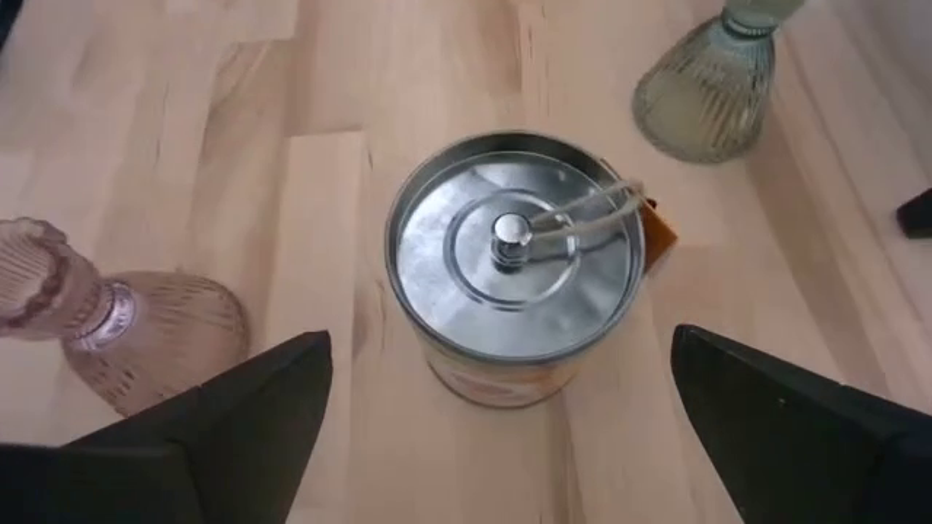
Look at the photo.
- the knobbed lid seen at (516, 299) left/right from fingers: Right by 0.5 cm.
